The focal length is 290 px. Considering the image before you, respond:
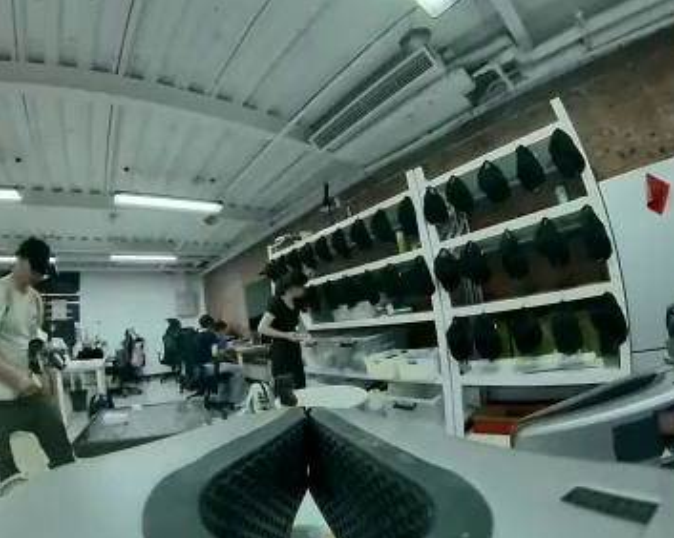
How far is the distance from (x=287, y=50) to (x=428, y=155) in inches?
64.14

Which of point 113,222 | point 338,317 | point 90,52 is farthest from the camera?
point 113,222

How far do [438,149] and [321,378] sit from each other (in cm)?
254.6

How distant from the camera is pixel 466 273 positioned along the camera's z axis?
174.2cm

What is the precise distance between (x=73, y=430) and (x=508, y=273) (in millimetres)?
5005

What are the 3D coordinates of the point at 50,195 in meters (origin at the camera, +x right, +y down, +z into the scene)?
(-3.690, -0.983, 2.643)

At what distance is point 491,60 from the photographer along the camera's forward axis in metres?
1.785

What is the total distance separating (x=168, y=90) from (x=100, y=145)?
119.3cm

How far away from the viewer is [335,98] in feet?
8.125

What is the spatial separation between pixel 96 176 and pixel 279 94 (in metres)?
2.495

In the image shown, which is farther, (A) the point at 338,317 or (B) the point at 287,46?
(A) the point at 338,317

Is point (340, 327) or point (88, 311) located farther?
point (88, 311)

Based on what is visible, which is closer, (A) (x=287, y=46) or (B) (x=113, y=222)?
(A) (x=287, y=46)

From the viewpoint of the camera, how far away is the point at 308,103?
2.459 meters

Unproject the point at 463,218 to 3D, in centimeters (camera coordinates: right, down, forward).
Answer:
(108.6, -43.1, 239.9)

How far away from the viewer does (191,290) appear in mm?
5460

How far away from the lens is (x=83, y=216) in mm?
3436

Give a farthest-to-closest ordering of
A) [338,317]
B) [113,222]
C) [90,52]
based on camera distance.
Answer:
[113,222]
[338,317]
[90,52]

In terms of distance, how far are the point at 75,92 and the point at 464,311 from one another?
10.278 ft

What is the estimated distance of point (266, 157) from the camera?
10.778ft

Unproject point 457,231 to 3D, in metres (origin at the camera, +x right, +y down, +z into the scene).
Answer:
(1.030, -0.316, 2.402)

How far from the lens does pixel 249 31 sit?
1.598m

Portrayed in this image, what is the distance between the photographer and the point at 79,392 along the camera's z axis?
11.433 feet
